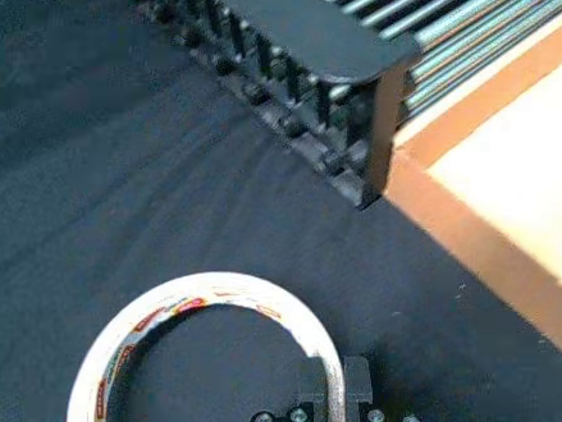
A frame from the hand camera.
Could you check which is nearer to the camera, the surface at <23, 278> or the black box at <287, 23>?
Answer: the black box at <287, 23>
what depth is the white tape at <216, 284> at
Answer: roughly 202 mm
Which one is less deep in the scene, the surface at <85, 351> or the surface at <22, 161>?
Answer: the surface at <85, 351>
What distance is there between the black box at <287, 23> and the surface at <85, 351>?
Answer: roughly 151 mm
